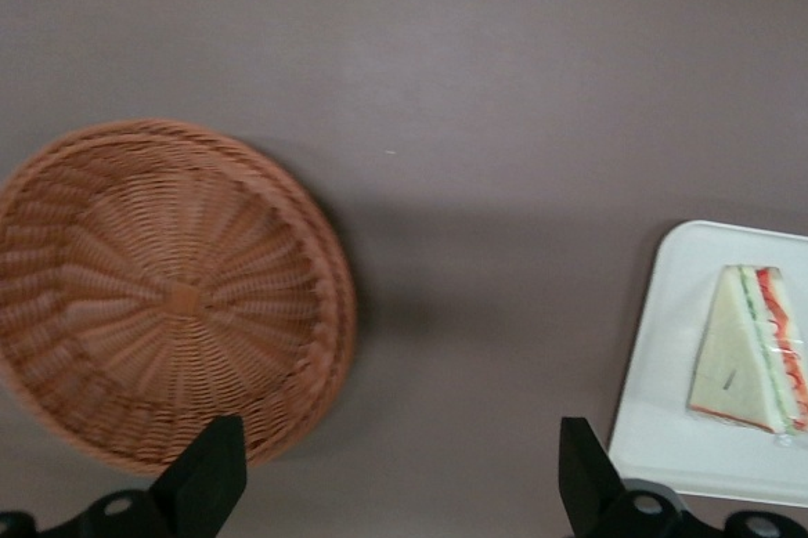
The distance between the camera and the basket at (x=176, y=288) comes out to 45.5 cm.
The side offset from the fingertips to the basket works out to 21.6 cm to the left.
